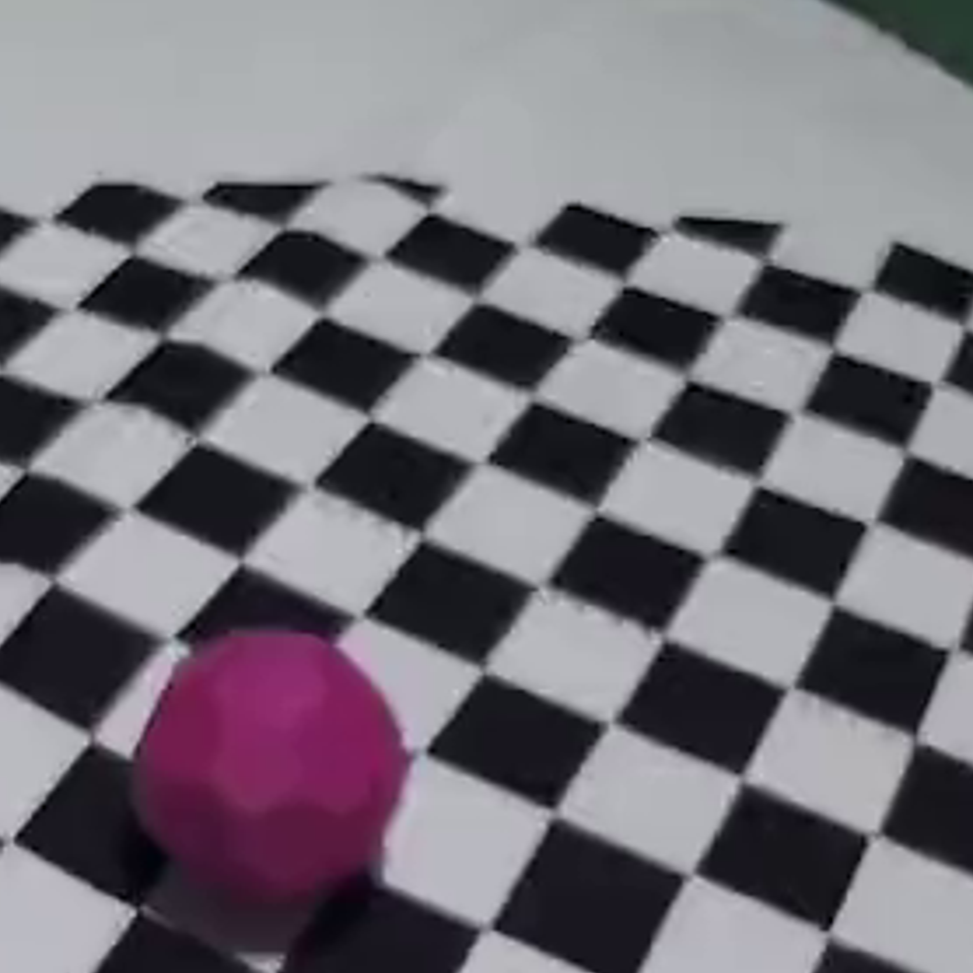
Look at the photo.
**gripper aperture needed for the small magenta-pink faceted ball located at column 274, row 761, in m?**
0.031m.

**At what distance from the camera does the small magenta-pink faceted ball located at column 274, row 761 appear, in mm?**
223mm.

